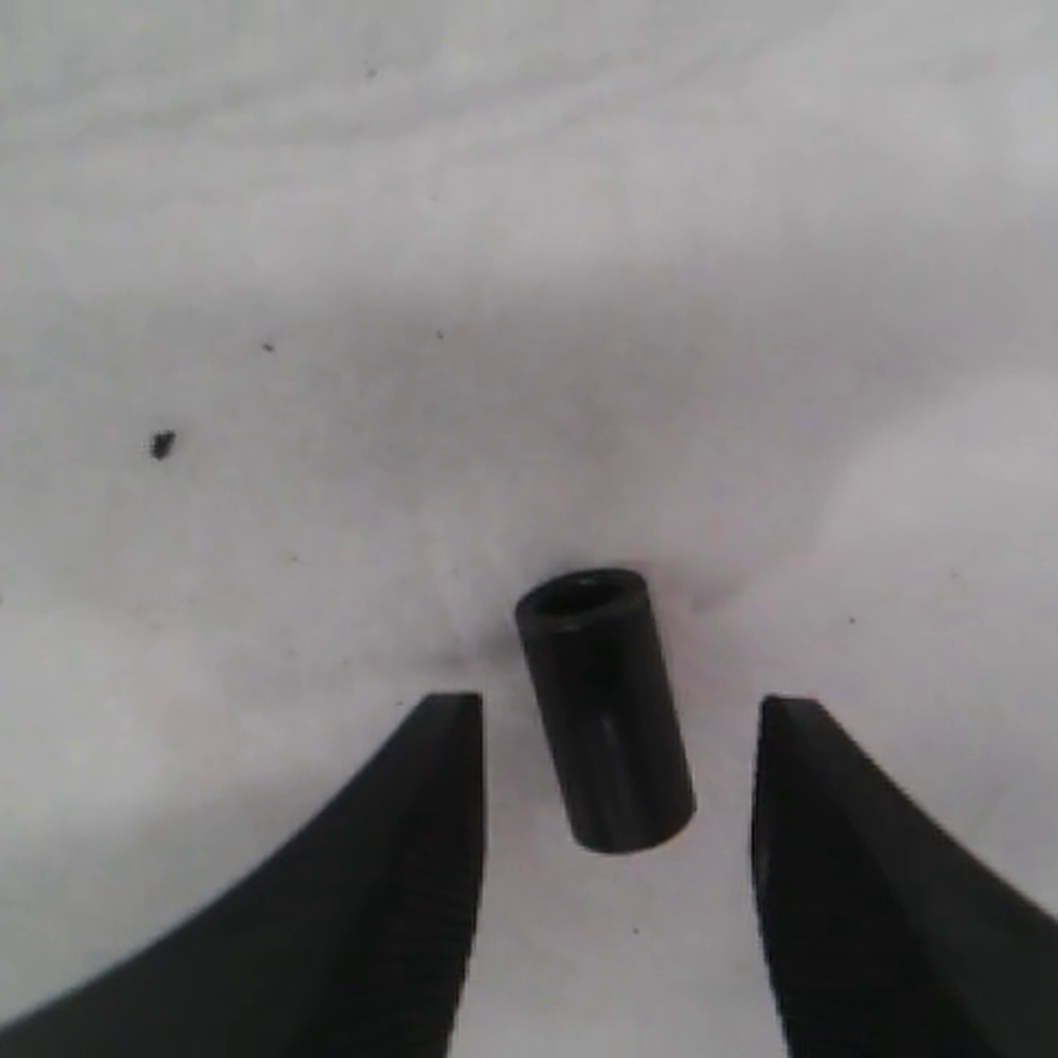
Could you work out the distance between the white sheet @ 968,289 and the sleeve @ 609,710?
[A] 5 in
[B] 3 in
[C] 1 in
[D] 2 in
=> B
the depth at the white sheet @ 968,289?
[A] 3 in
[B] 1 in
[C] 6 in
=> C
Would the sleeve @ 609,710 make it through a 1.5 in-wide passage?
[A] No
[B] Yes
=> B
